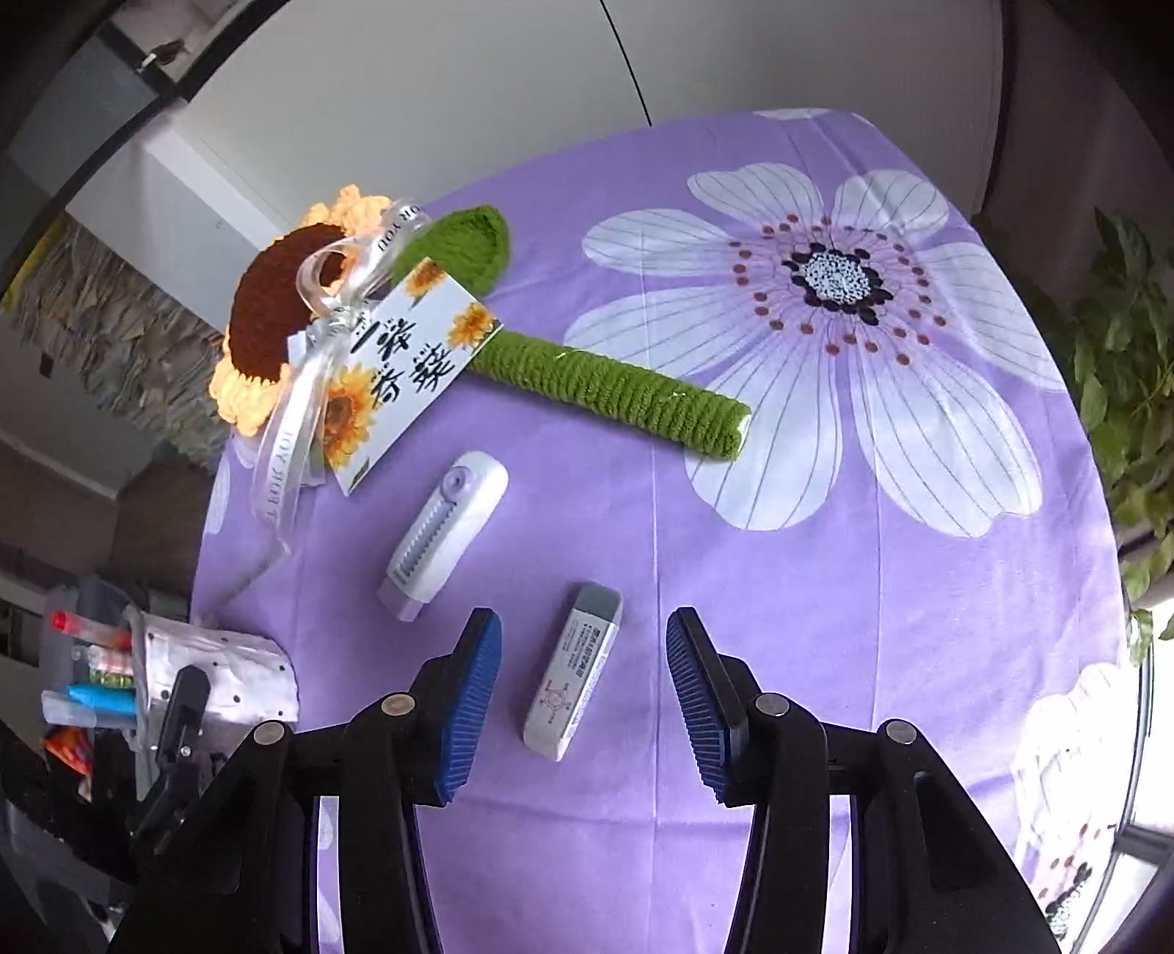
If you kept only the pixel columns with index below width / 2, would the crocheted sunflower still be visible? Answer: yes
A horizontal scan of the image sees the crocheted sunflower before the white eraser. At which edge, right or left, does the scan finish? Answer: right
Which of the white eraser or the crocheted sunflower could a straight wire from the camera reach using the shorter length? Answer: the white eraser
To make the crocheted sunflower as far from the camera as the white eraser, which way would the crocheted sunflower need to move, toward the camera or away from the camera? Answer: toward the camera
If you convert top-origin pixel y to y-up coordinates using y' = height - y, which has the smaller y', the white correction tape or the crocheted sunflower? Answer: the white correction tape
